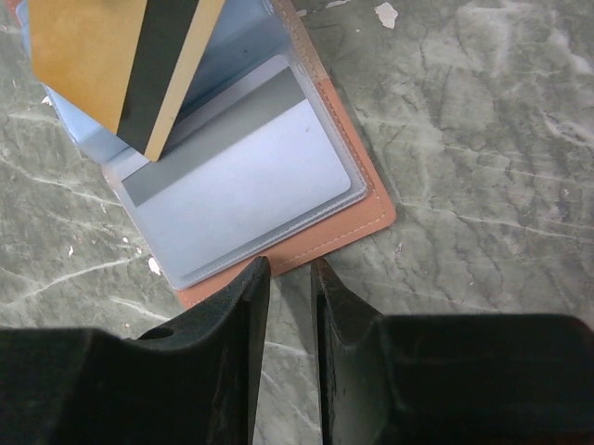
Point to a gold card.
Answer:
(93, 56)

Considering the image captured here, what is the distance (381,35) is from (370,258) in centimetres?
8.3

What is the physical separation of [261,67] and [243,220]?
57mm

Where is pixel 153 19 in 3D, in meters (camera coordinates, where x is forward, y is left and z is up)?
(0.097, 0.041, 0.054)

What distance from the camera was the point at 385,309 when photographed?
0.151 metres

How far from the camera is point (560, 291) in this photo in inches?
5.31

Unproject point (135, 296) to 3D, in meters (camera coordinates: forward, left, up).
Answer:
(0.176, 0.082, -0.037)

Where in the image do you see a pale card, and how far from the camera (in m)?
[232,158], 0.139 m

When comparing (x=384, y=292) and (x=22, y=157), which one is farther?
(x=22, y=157)

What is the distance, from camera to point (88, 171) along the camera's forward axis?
0.544 feet

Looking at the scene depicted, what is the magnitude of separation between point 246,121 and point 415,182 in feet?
0.220

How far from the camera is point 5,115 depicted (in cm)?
16.9

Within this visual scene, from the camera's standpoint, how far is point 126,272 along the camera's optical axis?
0.173m

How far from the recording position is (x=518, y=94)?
124mm

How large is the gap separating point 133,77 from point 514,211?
13.9 centimetres

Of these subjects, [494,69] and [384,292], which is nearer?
[494,69]

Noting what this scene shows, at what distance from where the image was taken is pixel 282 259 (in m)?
0.150

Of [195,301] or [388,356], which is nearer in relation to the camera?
[388,356]

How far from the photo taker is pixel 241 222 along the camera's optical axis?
144mm
